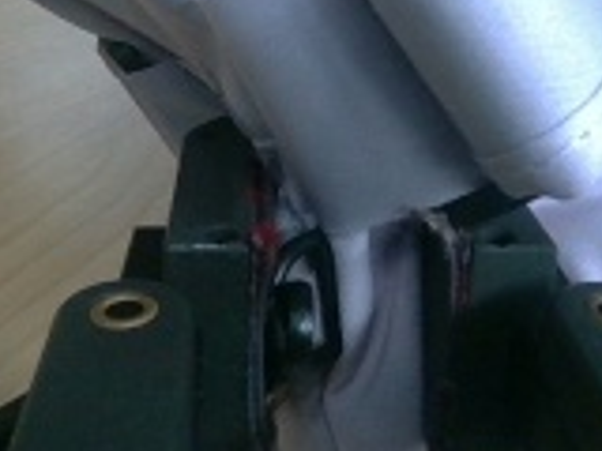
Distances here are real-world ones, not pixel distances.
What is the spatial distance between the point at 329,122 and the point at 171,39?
22 millimetres

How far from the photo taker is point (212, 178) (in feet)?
0.293

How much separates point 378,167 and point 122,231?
16.6cm

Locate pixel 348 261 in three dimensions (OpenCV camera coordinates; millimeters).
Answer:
(5, 4, 90)

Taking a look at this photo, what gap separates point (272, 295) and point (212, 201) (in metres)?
0.013

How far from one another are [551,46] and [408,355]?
0.037m

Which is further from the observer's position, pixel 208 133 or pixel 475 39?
pixel 208 133

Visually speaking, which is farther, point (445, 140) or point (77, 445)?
point (445, 140)

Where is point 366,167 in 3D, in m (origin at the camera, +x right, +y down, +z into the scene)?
(0.007, -0.006, 0.084)

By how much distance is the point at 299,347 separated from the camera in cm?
8.9

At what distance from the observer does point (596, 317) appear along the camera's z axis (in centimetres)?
7.5

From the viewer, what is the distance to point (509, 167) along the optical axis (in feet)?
0.252

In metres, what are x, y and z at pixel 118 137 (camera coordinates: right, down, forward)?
(-0.057, -0.027, 0.248)

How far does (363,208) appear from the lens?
0.283 feet

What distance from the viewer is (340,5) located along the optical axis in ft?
0.258

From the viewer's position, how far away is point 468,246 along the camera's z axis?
0.083m

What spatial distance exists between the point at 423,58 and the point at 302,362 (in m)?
0.036

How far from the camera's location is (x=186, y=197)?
3.37 inches

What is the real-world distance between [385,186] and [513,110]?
1.6 centimetres

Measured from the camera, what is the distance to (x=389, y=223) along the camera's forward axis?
0.299ft
